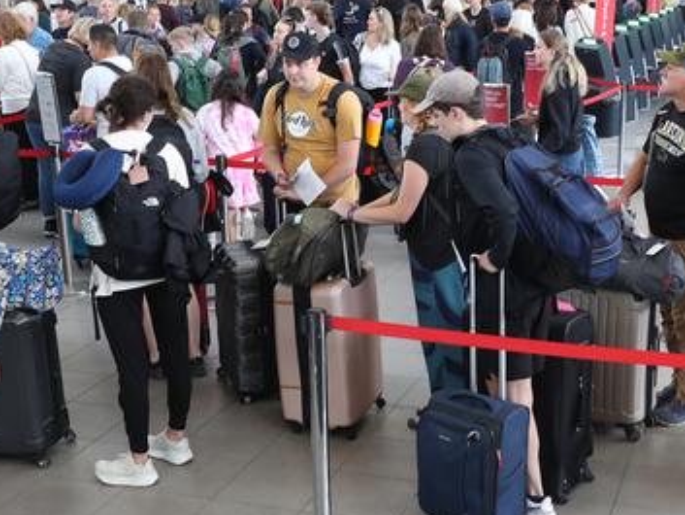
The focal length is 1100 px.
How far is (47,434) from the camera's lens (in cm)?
490

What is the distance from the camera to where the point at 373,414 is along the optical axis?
5390 mm

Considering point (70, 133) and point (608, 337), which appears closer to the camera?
point (608, 337)

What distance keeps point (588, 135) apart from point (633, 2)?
12.2 metres

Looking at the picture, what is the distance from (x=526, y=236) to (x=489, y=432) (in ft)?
2.39

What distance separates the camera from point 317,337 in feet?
12.8

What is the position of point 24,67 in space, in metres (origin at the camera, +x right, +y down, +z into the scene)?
(-2.52, -1.51, 8.50)

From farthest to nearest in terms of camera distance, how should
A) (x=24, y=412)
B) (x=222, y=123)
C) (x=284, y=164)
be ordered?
1. (x=222, y=123)
2. (x=284, y=164)
3. (x=24, y=412)

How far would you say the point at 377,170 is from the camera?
7708 millimetres

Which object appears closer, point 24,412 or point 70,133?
point 24,412

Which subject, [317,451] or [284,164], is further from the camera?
[284,164]

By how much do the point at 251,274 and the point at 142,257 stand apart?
40.8 inches

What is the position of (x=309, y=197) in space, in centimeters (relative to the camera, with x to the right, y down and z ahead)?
(-15, -26, 481)

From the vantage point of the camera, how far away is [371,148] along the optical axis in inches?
249

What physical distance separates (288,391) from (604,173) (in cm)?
669

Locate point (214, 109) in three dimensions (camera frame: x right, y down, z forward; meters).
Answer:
(-0.81, -0.93, 6.85)

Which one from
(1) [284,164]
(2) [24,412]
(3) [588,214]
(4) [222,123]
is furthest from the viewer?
(4) [222,123]

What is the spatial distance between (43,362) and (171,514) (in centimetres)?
91

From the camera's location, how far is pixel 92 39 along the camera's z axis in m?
7.06

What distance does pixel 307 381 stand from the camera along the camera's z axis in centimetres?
504

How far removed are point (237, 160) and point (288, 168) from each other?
3.67 ft

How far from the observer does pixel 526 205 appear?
13.4 ft

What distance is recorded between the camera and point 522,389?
4254 mm
